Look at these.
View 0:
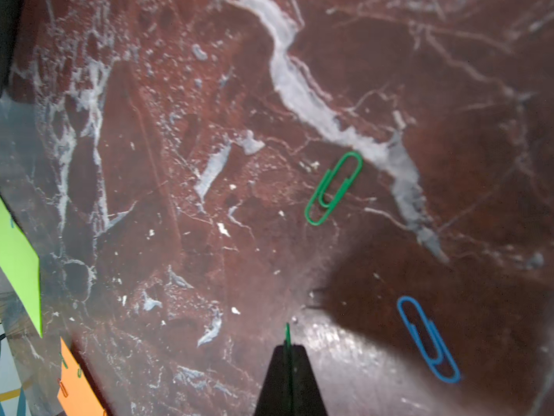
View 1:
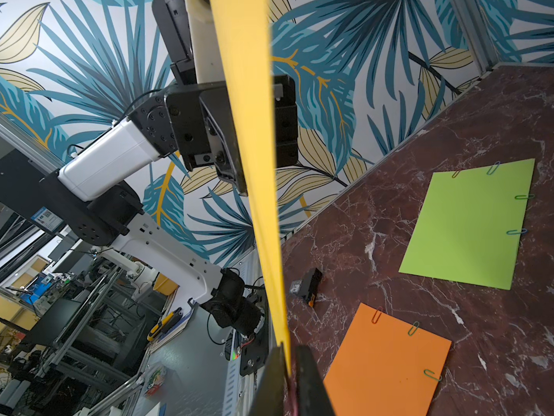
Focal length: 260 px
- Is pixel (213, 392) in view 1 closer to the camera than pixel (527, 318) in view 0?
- Nope.
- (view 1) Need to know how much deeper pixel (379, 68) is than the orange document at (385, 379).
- About 0.313 metres.
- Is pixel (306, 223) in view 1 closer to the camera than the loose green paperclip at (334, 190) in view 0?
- Nope.
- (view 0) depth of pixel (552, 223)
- About 0.062 metres.
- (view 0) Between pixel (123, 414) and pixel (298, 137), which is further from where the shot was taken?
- Pixel (123, 414).
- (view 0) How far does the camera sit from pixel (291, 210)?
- About 0.106 metres.
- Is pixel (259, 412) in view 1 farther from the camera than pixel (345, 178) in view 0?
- Nope.
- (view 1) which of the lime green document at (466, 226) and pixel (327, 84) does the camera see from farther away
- Pixel (327, 84).
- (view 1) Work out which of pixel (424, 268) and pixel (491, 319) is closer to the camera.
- Pixel (491, 319).
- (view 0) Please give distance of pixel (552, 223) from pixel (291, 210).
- About 0.077 metres.
